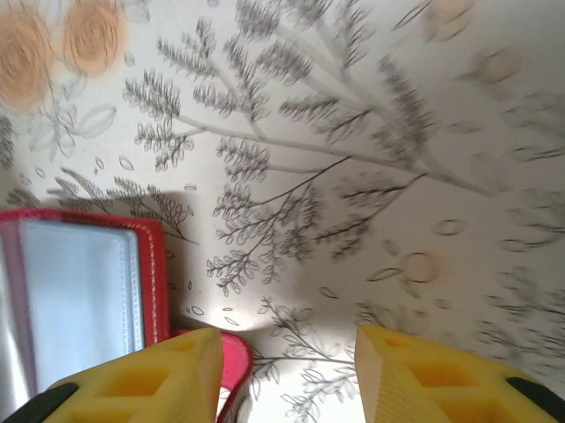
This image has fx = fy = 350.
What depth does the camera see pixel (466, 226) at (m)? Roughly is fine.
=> 0.09 meters.
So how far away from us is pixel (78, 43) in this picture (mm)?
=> 128 millimeters.
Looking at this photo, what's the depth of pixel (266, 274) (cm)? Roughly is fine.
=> 11 centimeters.
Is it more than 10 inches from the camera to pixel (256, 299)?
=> No.
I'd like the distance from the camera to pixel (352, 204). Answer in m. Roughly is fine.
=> 0.10 meters.
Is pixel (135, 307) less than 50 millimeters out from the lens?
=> No.
